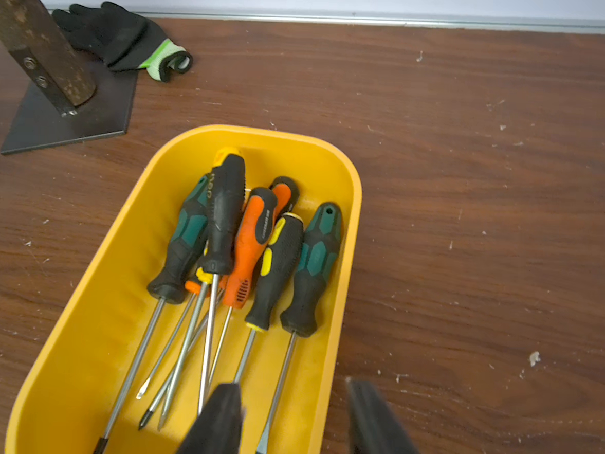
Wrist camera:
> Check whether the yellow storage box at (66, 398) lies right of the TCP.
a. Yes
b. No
b
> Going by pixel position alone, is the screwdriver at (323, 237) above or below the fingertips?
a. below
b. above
b
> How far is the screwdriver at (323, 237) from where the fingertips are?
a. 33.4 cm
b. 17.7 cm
b
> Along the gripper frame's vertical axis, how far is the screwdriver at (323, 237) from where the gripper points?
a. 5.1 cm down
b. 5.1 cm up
a
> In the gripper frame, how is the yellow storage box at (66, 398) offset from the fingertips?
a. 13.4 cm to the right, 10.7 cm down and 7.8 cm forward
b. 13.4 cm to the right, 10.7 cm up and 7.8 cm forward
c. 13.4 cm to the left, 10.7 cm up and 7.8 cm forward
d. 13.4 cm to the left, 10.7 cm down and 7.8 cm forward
d
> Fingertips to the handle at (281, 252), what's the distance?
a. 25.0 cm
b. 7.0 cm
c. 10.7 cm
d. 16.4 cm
d
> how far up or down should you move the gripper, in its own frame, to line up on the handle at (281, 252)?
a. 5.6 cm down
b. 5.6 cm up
a
